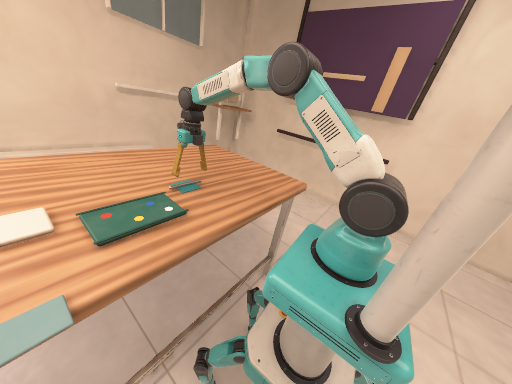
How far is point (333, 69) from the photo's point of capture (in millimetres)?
2260

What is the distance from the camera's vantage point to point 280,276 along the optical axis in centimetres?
39.6

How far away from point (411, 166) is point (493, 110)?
73.9 centimetres

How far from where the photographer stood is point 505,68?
160.6 centimetres

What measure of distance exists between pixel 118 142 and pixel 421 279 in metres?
2.856

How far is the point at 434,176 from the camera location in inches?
80.68

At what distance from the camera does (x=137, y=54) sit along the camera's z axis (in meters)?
2.059

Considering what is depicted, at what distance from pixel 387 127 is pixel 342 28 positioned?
124.1 cm

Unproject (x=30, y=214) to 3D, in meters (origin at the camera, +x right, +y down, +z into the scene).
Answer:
(-0.577, 0.058, 0.474)

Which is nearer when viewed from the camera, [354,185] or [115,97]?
[354,185]

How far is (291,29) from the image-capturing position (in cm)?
257.1

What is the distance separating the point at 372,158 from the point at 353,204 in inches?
3.74

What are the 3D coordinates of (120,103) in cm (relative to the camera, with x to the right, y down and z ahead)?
(-155.0, -101.2, 211.9)

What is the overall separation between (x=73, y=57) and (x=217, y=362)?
8.637 ft

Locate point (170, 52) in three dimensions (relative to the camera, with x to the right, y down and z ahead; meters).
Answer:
(-1.060, -1.729, 2.296)

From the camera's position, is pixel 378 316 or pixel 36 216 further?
pixel 36 216

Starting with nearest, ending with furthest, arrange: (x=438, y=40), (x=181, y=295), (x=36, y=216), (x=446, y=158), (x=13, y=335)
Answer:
1. (x=13, y=335)
2. (x=36, y=216)
3. (x=181, y=295)
4. (x=438, y=40)
5. (x=446, y=158)

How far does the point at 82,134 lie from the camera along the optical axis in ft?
6.483

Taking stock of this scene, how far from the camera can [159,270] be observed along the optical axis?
1.459 ft

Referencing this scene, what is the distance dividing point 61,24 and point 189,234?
2.386m

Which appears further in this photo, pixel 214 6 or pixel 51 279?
pixel 214 6

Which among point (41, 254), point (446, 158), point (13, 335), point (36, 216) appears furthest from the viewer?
point (446, 158)

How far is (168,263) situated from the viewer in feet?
1.505
